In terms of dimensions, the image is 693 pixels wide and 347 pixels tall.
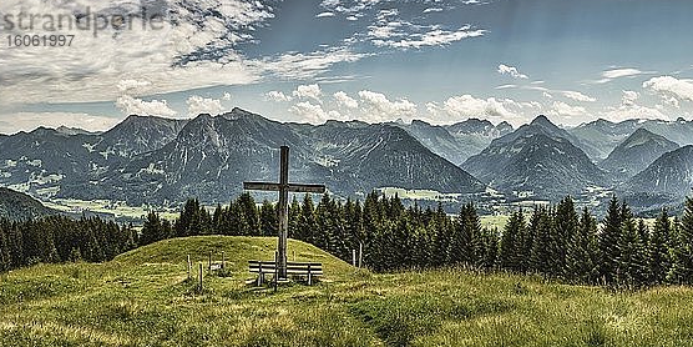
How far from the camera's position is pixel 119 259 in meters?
65.2

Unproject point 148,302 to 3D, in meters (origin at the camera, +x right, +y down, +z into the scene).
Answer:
(-10.05, 6.57, 28.37)

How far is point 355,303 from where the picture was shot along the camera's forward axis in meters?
24.8

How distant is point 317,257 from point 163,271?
2207 cm

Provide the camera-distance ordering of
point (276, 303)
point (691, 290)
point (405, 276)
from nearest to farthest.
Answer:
point (691, 290)
point (276, 303)
point (405, 276)

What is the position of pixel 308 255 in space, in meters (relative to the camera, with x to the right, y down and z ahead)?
(-4.42, 9.50, 64.49)

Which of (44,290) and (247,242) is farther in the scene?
(247,242)

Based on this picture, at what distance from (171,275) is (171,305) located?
1468 centimetres

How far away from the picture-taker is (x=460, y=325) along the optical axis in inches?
729

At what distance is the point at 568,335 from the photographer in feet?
50.5

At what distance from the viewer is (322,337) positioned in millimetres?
18944

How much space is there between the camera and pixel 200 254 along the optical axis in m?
60.0

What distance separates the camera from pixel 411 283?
97.7ft

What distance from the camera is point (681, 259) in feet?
152

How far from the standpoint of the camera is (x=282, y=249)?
34277 mm

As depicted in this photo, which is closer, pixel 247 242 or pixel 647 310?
pixel 647 310

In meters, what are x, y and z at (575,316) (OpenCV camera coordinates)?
(7.20, 4.49, 17.30)

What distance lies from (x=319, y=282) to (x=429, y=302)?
12982 mm

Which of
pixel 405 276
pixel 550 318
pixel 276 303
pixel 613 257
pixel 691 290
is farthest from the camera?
pixel 613 257

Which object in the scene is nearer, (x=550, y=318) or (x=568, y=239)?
(x=550, y=318)

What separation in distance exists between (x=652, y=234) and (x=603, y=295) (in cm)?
5274

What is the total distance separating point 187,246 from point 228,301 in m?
37.8

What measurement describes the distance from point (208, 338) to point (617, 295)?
1596 cm
